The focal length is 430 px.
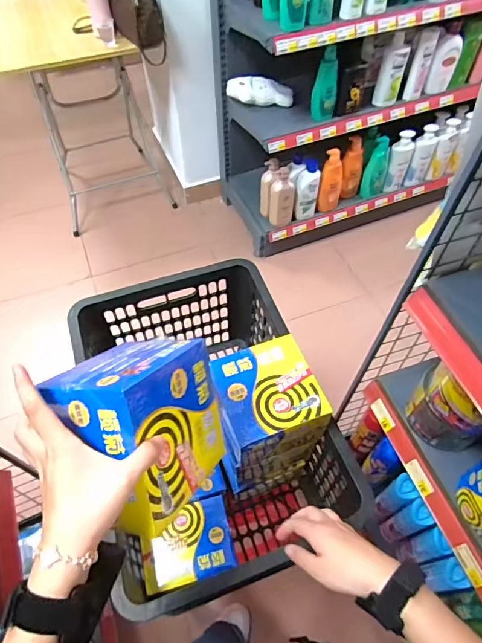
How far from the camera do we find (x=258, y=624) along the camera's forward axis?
3.485 ft

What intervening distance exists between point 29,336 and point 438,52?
1704 millimetres

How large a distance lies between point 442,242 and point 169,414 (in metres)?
0.424

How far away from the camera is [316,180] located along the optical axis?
1548 millimetres

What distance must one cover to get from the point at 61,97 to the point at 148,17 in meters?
0.504

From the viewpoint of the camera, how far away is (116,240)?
1.840 m

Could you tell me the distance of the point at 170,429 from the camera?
1.240ft

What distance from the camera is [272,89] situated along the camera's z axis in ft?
4.725

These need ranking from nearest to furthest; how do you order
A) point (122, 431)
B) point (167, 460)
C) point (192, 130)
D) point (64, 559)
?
point (64, 559) → point (122, 431) → point (167, 460) → point (192, 130)

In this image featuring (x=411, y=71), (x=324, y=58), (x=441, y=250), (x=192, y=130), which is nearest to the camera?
(x=441, y=250)

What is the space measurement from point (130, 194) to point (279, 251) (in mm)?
792

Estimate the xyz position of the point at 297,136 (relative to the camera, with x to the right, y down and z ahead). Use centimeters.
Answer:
(18.6, -60.9, 140.0)

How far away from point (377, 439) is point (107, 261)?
1.291 meters

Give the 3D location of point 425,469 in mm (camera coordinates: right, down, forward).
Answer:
(331, 266, 764)

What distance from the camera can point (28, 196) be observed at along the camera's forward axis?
1963 millimetres

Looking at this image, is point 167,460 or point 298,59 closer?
point 167,460

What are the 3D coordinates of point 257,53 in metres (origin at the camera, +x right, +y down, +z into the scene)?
(0.053, -0.892, 1.417)

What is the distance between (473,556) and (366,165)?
4.540 feet

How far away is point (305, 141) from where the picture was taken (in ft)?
4.677

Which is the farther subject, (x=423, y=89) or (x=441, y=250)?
(x=423, y=89)

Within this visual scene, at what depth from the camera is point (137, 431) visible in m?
0.336

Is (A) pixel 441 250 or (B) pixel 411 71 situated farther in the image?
(B) pixel 411 71

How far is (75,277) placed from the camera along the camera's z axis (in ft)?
5.654
